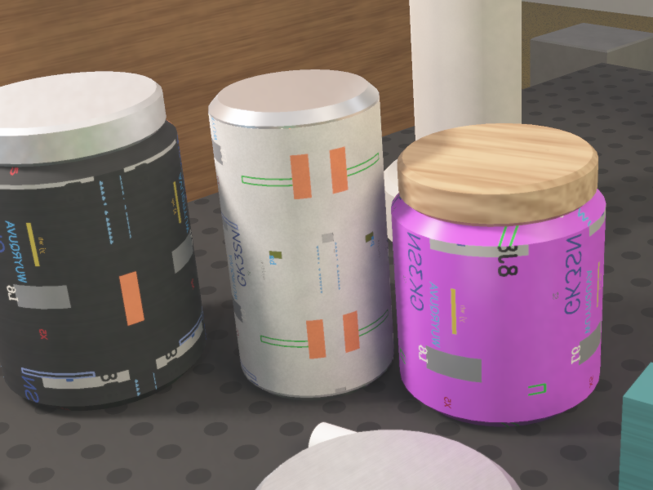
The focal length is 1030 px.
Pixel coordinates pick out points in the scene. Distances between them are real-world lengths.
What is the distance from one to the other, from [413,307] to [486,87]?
0.161 metres

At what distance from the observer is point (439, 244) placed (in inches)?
14.35

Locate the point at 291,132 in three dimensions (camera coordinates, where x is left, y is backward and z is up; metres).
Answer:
(0.012, -0.369, 0.040)

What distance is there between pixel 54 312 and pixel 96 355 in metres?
0.025

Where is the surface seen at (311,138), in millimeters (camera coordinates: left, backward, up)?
(5, -370, 38)

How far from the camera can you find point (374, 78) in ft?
2.892

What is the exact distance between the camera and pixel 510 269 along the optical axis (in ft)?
1.178

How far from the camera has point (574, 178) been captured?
0.358m

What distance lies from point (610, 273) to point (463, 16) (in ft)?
0.470

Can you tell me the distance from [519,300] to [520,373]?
30 millimetres

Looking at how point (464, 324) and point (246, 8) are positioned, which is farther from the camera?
point (246, 8)

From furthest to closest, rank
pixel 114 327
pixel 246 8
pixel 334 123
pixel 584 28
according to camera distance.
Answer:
pixel 584 28 → pixel 246 8 → pixel 114 327 → pixel 334 123

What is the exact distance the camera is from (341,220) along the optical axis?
15.23 inches

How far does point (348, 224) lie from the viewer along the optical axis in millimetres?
389

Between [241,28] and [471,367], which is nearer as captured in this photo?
[471,367]

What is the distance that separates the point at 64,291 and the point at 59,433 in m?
0.060

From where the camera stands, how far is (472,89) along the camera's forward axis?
505 millimetres

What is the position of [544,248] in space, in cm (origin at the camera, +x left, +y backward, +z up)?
(-7.5, -35.7, -0.1)

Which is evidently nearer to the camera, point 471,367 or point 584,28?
point 471,367

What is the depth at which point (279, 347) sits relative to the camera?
0.408 m

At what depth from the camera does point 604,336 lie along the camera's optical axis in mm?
448

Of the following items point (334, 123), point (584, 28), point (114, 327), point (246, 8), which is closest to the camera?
point (334, 123)

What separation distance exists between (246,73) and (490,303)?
0.474 meters
